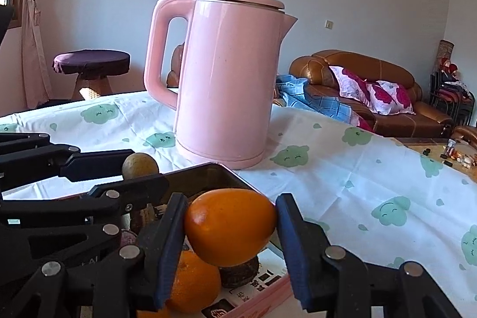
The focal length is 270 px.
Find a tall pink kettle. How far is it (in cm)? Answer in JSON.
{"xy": [227, 79], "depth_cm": 32.3}
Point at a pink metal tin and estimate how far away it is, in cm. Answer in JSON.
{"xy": [227, 315], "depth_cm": 12.8}
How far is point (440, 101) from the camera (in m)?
2.949
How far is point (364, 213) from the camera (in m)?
0.304
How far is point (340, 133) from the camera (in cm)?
40.4
